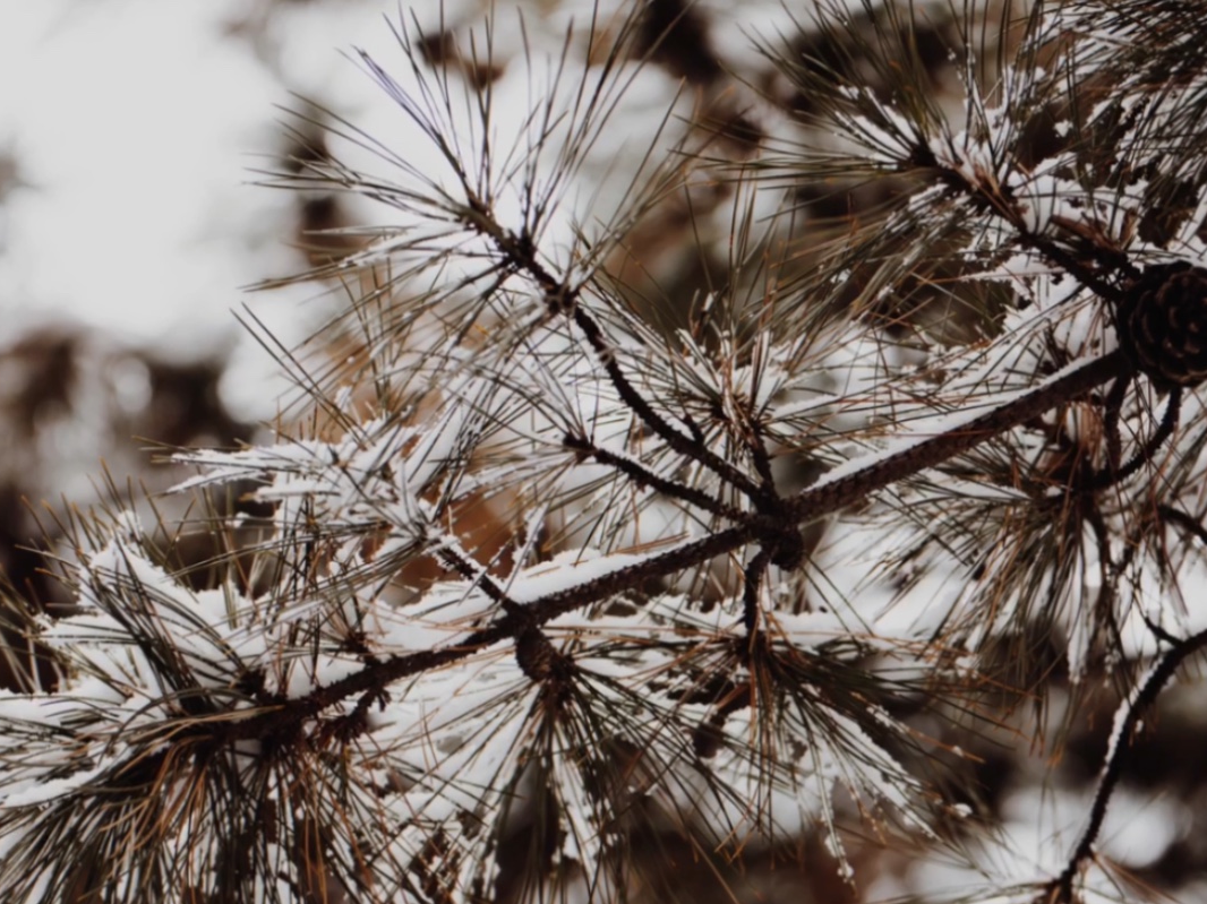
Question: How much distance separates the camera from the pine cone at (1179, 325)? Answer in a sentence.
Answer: The pine cone at (1179, 325) lies at roughly 52 centimetres from the camera.

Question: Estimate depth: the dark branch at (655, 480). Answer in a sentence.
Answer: In camera coordinates, the dark branch at (655, 480) has a depth of 55 centimetres.

